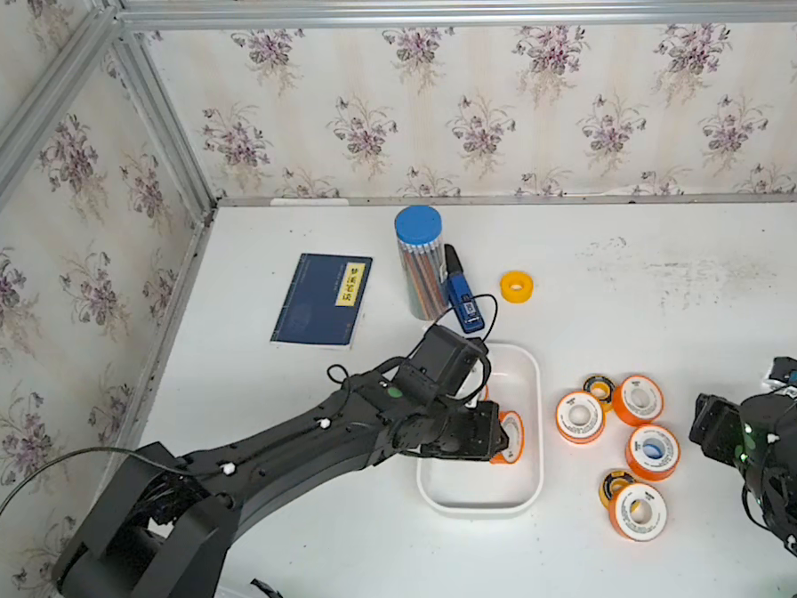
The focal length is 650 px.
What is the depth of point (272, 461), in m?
0.500
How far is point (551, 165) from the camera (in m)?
1.230
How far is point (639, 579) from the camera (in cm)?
81.9
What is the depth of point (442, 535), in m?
0.846
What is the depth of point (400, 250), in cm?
94.3
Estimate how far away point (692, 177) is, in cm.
125.7
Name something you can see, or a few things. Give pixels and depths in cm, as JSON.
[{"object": "yellow tape roll", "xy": [517, 287], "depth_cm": 110.3}, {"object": "dark blue book", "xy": [326, 292], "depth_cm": 108.7}, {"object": "small yellow-black tape roll", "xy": [612, 483], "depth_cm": 87.4}, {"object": "blue-lidded pencil tube", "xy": [420, 229], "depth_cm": 93.5}]
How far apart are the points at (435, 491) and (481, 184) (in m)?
0.591
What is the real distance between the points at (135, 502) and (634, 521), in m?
0.600
